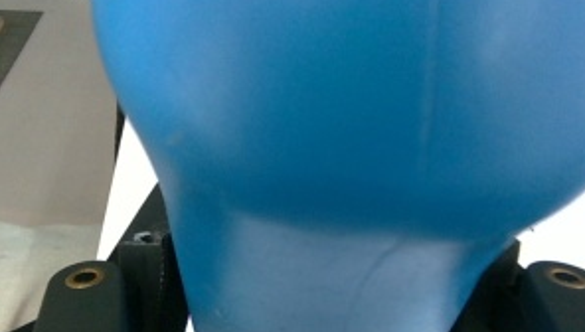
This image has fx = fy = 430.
* **camera range gap the surface at <34, 89> over the surface at <149, 249> (centimetres):** 131
* **depth of the blue bottle at pixel <374, 139> (centimetres):** 4
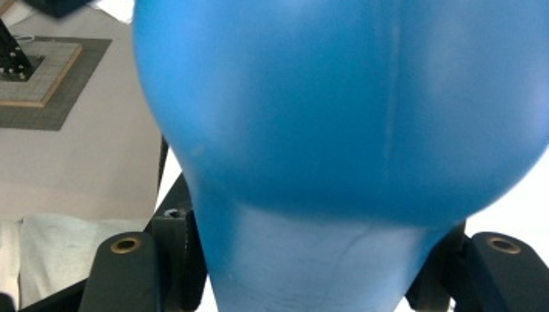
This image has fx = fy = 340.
* **camera range gap the surface at <264, 269> over the blue bottle at pixel <352, 98> (centimetres):** 2
* **depth of the surface at <463, 169> (centimetres):** 4
